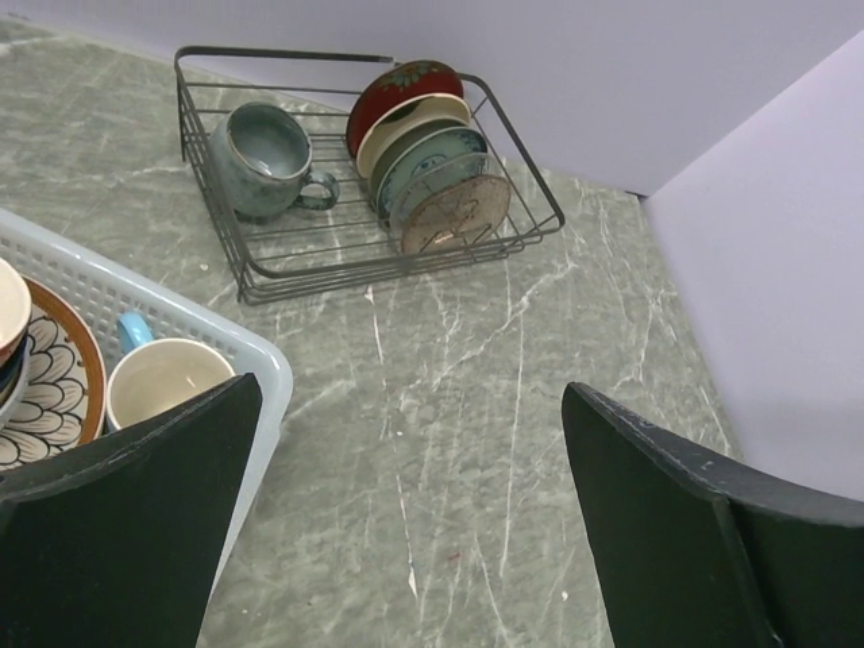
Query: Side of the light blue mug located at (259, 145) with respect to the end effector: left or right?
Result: Should be left.
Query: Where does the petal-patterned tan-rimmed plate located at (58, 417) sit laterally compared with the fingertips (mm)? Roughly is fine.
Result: Around 247 mm to the left.
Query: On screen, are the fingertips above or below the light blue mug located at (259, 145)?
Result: The fingertips appear below the light blue mug located at (259, 145) in the image.
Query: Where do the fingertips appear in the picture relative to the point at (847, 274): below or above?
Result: In the picture, the fingertips are below the point at (847, 274).
